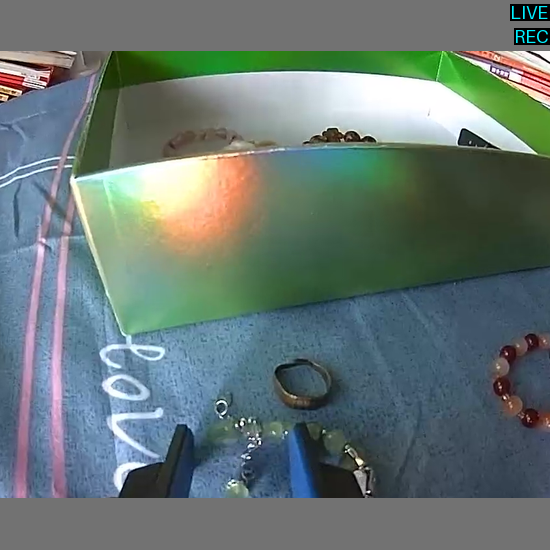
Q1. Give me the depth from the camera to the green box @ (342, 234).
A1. 0.141 m.

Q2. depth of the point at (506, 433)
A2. 0.129 m.

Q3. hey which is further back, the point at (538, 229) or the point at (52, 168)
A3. The point at (52, 168).

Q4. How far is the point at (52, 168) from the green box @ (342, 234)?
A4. 0.219 m.

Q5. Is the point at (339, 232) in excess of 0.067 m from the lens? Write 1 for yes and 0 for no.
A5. 1

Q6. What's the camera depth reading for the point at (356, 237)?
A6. 0.144 m.

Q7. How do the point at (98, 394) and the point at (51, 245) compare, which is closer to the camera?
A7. The point at (98, 394).

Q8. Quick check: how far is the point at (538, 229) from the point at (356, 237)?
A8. 0.109 m.

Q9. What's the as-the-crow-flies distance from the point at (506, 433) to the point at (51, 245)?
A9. 0.230 m.

